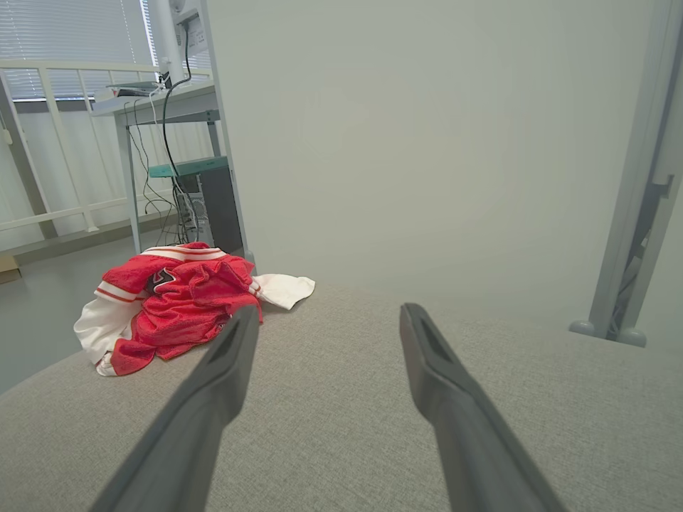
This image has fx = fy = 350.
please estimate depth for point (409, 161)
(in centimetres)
about 74.6 cm

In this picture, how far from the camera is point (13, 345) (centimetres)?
about 117.9 cm

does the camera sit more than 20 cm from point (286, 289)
yes

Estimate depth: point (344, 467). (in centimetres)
about 22.7 cm

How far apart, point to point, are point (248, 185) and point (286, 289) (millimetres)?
about 650 mm

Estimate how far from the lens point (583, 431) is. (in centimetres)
about 24.4 cm

